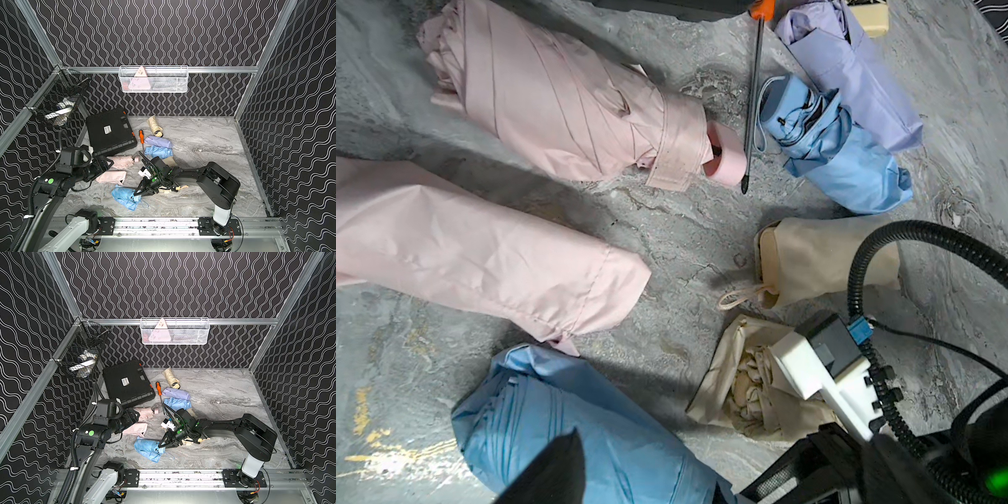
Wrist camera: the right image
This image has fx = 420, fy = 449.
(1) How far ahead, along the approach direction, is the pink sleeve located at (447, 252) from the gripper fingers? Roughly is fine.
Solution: Around 12 centimeters forward.
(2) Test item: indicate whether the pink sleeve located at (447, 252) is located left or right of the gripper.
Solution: The answer is left.
